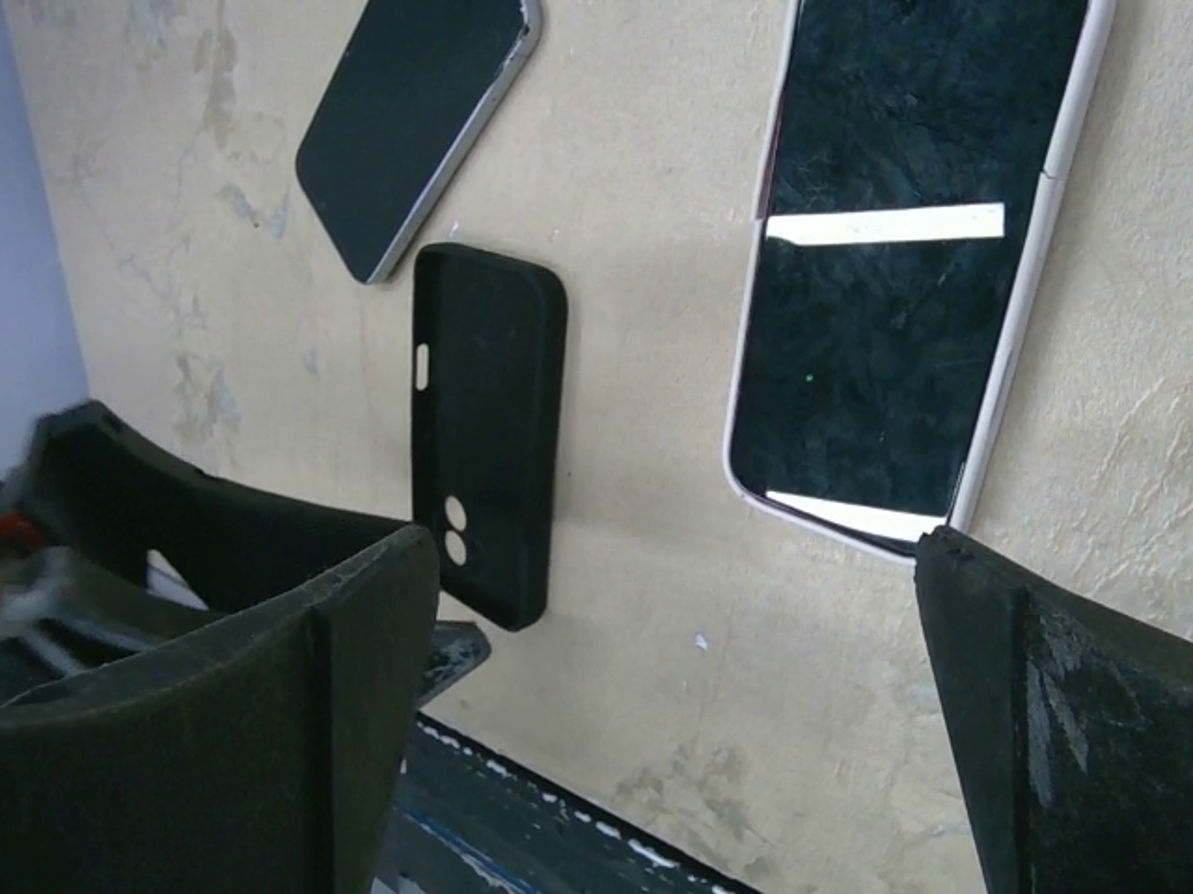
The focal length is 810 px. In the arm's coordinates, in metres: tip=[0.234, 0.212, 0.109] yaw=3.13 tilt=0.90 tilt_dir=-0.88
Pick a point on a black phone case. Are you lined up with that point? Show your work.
Black phone case: pixel (487, 297)
Where the gripper would land if it went straight down: (884, 453)
Gap right in the image ≈ -0.164 m
Gap up in the image ≈ 0.035 m
Image right, in the arm's axes = (cos(yaw), sin(yaw)) = (cos(3.13), sin(3.13)) = (-1.000, 0.012)
Image up, in the arm's axes = (-sin(yaw), cos(yaw)) = (-0.012, -1.000)
Move = gap right × image right + gap up × image up = -0.164 × (-1.000, 0.012) + 0.035 × (-0.012, -1.000) = (0.164, -0.037) m
Target = tip + move = (0.234, 0.212) + (0.164, -0.037) = (0.398, 0.175) m
Length of the move = √(0.164² + (-0.037)²) = 0.168 m
Lined up (within 0.02 m)? 0.168 ≥ 0.02, so no
